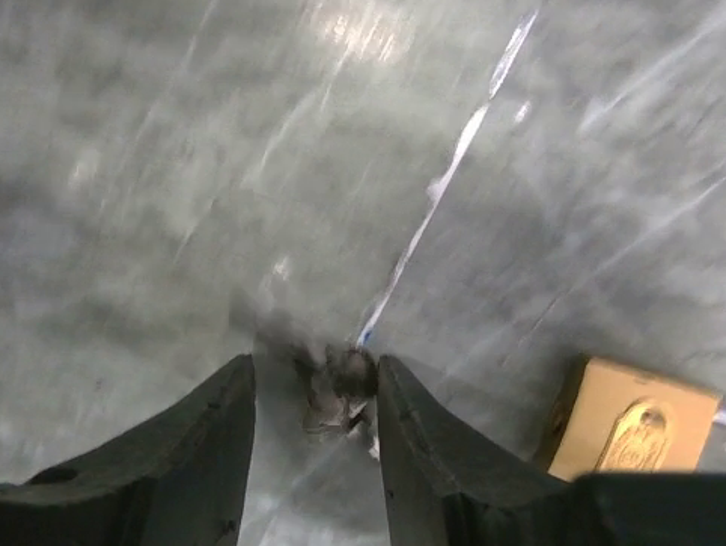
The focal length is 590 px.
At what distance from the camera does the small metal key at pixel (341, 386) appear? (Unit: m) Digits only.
0.153
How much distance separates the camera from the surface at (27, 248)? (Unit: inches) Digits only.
6.0
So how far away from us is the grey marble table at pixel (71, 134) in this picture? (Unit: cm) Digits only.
14.6
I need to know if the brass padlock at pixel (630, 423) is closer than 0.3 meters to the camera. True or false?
true
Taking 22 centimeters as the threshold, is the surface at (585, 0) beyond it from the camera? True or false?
false
